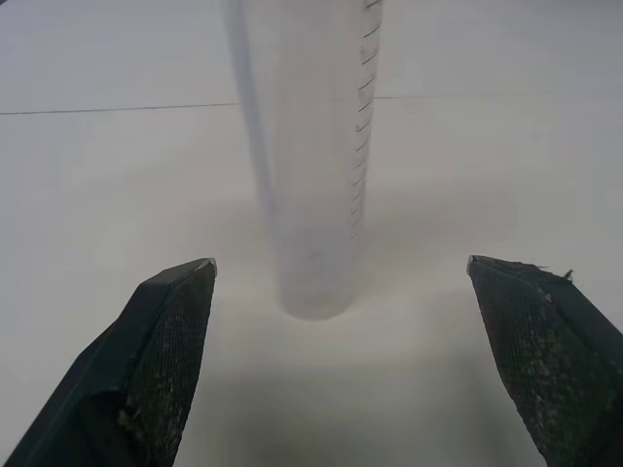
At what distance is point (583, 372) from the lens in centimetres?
6.0

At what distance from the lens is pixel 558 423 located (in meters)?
0.065

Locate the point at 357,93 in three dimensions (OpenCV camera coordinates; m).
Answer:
(0.009, -0.027, 0.073)

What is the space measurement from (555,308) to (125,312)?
0.246 ft

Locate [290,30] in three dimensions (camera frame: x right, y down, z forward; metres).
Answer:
(-0.003, -0.034, 0.063)

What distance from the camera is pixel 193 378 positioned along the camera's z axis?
0.080 metres

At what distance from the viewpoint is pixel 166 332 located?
2.68 inches

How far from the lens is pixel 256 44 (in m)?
0.067

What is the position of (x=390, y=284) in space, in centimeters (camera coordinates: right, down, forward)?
(2.7, 1.7, 13.0)

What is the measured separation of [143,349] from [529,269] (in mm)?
75

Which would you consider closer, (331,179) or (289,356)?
(331,179)

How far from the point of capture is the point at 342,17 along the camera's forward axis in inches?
2.45

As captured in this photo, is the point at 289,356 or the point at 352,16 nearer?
the point at 352,16

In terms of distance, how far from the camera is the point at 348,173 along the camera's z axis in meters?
0.086

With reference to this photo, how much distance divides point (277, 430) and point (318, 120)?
7.5cm

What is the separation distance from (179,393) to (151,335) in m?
0.017

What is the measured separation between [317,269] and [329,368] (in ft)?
0.095

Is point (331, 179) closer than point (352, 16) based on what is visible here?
No

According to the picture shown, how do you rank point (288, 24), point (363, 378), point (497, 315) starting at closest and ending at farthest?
point (288, 24) < point (497, 315) < point (363, 378)

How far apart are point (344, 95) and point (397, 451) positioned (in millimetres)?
83

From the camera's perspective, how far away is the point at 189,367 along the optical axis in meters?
0.078

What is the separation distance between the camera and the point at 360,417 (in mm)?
101

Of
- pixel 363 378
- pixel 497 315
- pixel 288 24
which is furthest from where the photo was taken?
pixel 363 378
